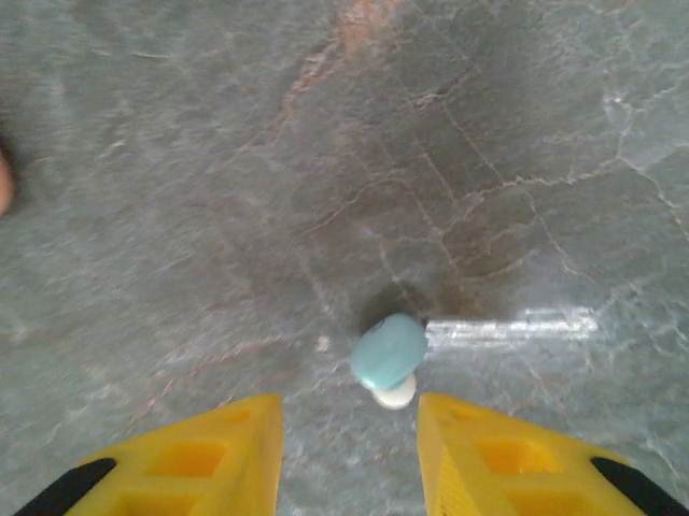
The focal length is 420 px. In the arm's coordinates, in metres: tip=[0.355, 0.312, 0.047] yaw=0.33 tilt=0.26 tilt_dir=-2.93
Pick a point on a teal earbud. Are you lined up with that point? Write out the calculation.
Teal earbud: at (388, 353)
Spot straight below the gripper: (364, 372)
Gap right in the picture ≈ 0.006 m
Gap up in the picture ≈ 0.006 m
Picture right, in the arm's axes = (cos(yaw), sin(yaw)) = (cos(0.33), sin(0.33)) = (0.946, 0.324)
Picture up, in the arm's axes = (-sin(yaw), cos(yaw)) = (-0.324, 0.946)
Move = gap right · picture right + gap up · picture up = 0.006 · (0.946, 0.324) + 0.006 · (-0.324, 0.946) = (0.004, 0.008) m
Target = tip + move = (0.355, 0.312) + (0.004, 0.008) = (0.359, 0.320) m
Length of the move = √(0.004² + 0.008²) = 0.009 m
Lined up (within 0.02 m)? 0.009 < 0.02, so yes
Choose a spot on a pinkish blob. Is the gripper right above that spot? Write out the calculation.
Pinkish blob: at (3, 177)
Spot straight below the gripper: (364, 372)
Gap right in the picture ≈ -0.101 m
Gap up in the picture ≈ 0.043 m
Picture right, in the arm's axes = (cos(yaw), sin(yaw)) = (cos(0.33), sin(0.33)) = (0.946, 0.324)
Picture up, in the arm's axes = (-sin(yaw), cos(yaw)) = (-0.324, 0.946)
Move = gap right · picture right + gap up · picture up = -0.101 · (0.946, 0.324) + 0.043 · (-0.324, 0.946) = (-0.109, 0.008) m
Target = tip + move = (0.355, 0.312) + (-0.109, 0.008) = (0.246, 0.320) m
Length of the move = √((-0.109)² + 0.008²) = 0.109 m
Lined up (within 0.02 m)? 0.109 ≥ 0.02, so no
